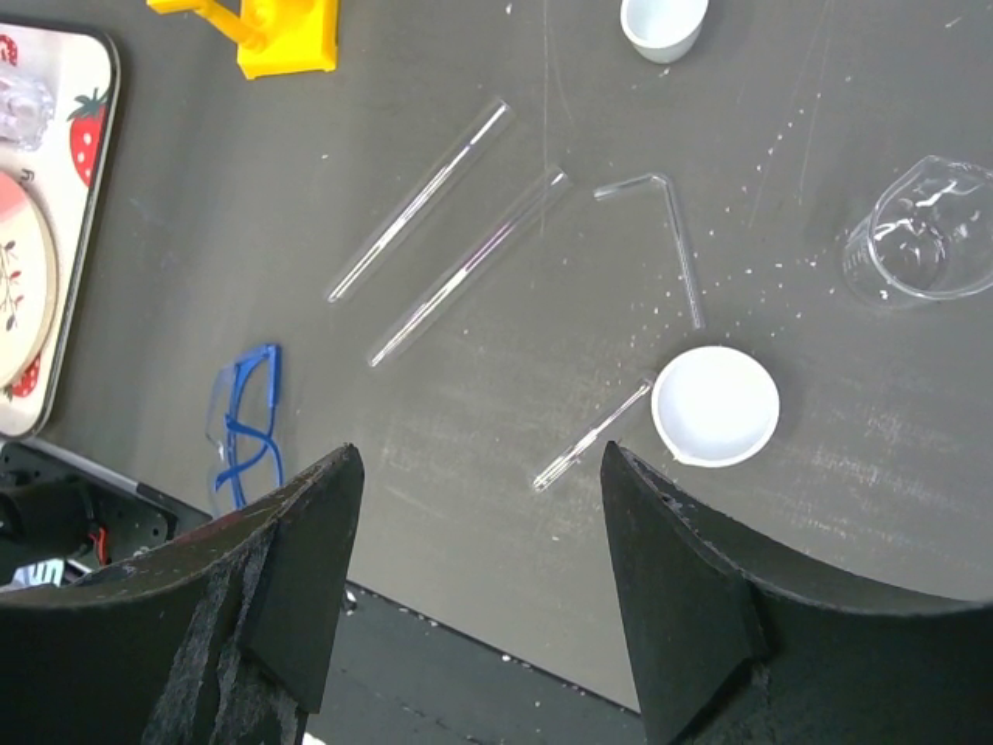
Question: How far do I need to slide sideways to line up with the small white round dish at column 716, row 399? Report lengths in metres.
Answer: 0.126m right, approximately.

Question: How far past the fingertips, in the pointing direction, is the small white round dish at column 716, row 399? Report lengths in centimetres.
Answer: 12.6cm ahead.

